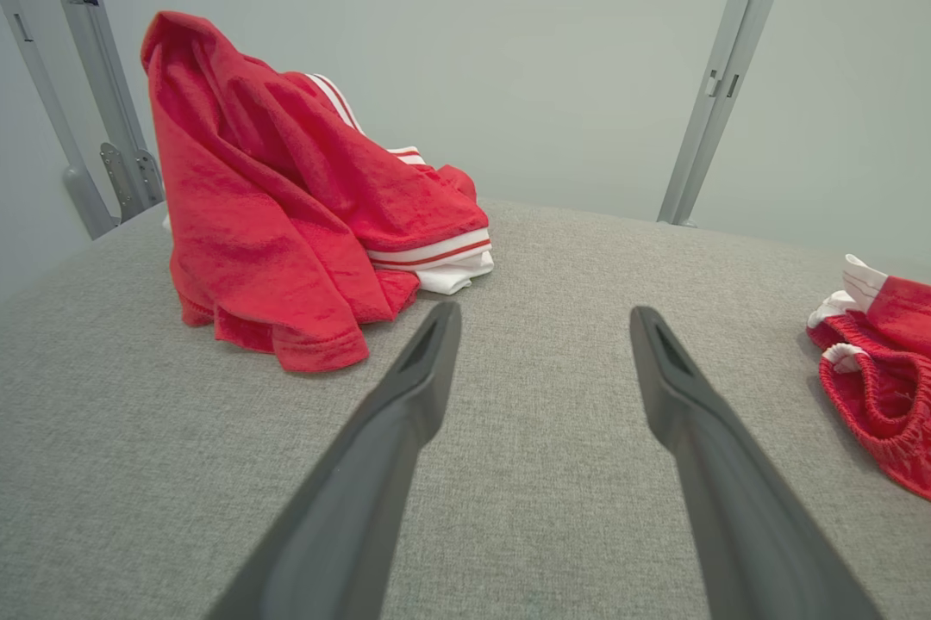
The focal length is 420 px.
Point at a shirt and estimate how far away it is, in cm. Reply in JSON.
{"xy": [270, 214], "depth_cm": 22.1}
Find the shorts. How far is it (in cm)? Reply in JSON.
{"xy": [925, 430], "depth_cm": 20.7}
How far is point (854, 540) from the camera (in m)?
0.19
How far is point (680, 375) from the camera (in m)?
0.08
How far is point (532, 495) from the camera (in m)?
0.19
